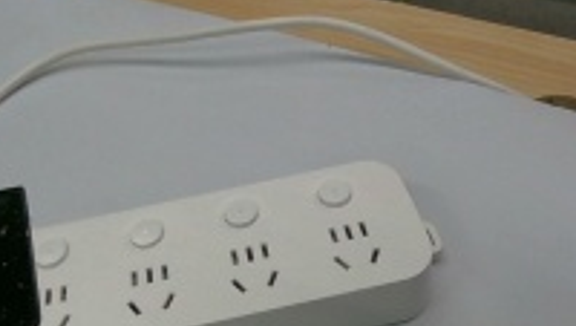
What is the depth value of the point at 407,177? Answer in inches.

about 12.7 inches

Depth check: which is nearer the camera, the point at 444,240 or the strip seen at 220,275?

the strip seen at 220,275

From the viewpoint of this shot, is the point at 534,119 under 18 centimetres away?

no

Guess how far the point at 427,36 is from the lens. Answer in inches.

about 17.6 inches

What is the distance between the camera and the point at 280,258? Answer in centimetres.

about 25.5 centimetres

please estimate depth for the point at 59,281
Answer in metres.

about 0.255 metres

